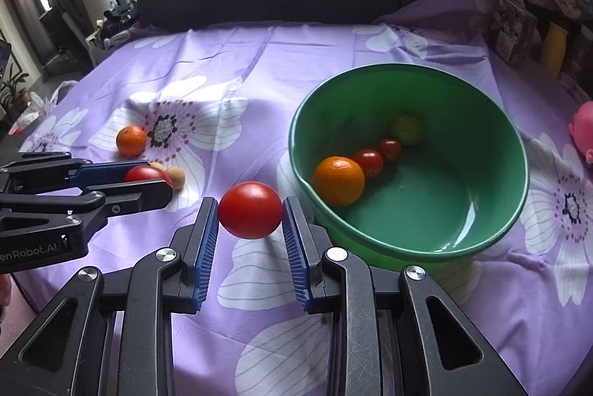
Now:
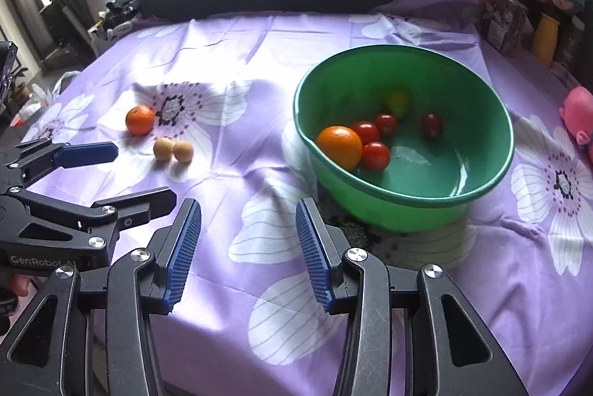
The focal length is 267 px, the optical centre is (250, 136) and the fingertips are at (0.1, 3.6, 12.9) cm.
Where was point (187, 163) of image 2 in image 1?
[179, 191]
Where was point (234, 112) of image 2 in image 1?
[228, 136]
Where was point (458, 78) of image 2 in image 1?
[470, 101]
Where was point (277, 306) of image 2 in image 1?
[267, 351]
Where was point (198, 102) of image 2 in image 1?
[191, 123]
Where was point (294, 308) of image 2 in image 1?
[284, 353]
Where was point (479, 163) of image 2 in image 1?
[489, 198]
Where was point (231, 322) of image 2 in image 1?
[217, 368]
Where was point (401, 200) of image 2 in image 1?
[404, 253]
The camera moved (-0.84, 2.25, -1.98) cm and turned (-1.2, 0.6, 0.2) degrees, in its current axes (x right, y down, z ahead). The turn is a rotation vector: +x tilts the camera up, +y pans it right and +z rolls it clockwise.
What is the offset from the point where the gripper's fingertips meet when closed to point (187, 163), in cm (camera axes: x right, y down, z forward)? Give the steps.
Same point in image 1: (179, 191)
Lens distortion: small
Without the rotation = (179, 191) rotated by (1.2, -0.6, -0.2) degrees = (176, 186)
Shift in y = 186 - 163 = 23 px
Pixels from centre = 186 - 136 = 50 px
Depth = (focal length * move down - pixels from centre * move ahead) / shift = (267 * 2.25 - 50 * (-1.98)) / 23 = (600.75 - (-99)) / 23 = 699.75 / 23 = 30.4 cm
Right of the camera = (x - centre x) * depth / focal length = (187 - 250) * 30.4 / 267 = -7.2 cm
Down from the camera = (y - centre y) * depth / focal length = (163 - 136) * 30.4 / 267 = 3.1 cm
From the fingertips = (right, down, depth) - fingertips = (-7.2, 3.1, 30.4) - (0.1, 3.6, 12.9) = (-7.3, -0.5, 17.5) cm
Between the fingers? no
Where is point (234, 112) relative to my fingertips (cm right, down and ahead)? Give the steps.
Same point in image 1: (228, 136)
Lens distortion: small
Without the rotation = (228, 136) rotated by (1.2, -0.6, -0.2) degrees = (225, 130)
Shift in y = 130 - 112 = 18 px
Pixels from centre = 130 - 136 = -6 px
Depth = (focal length * move down - pixels from centre * move ahead) / shift = (267 * 2.25 - (-6) * (-1.98)) / 18 = (600.75 - 11.88) / 18 = 588.87 / 18 = 32.7 cm
Right of the camera = (x - centre x) * depth / focal length = (234 - 250) * 32.7 / 267 = -2.0 cm
Down from the camera = (y - centre y) * depth / focal length = (112 - 136) * 32.7 / 267 = -2.9 cm
From the fingertips = (right, down, depth) - fingertips = (-2.0, -2.9, 32.7) - (0.1, 3.6, 12.9) = (-2.1, -6.5, 19.8) cm
Between the fingers? no
